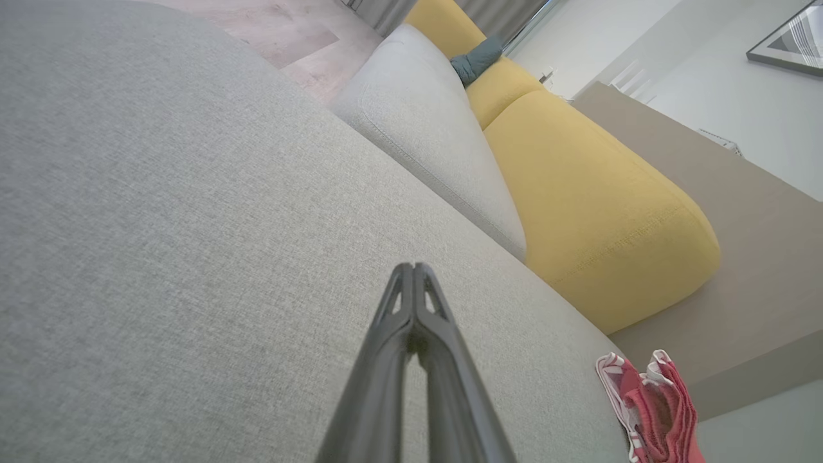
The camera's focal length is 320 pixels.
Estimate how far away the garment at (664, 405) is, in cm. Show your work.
Physical size: about 8.5 cm
Edge pixels: (620, 422), (689, 396)
Size in the image = sqrt((689 - 620)^2 + (422 - 396)^2) = 74 px
Depth = focal length * physical size / size in the image = 320 * 8.5 / 74 = 36.8 cm
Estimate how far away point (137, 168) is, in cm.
17.1
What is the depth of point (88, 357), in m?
0.117
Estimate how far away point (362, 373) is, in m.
0.063
